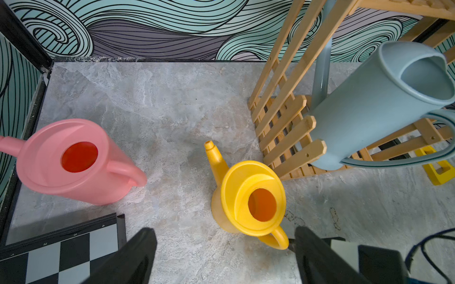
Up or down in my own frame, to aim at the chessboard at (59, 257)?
Down
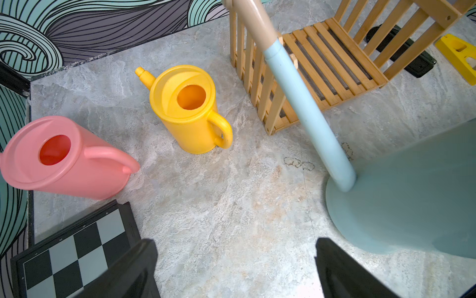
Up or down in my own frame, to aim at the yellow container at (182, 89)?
Up
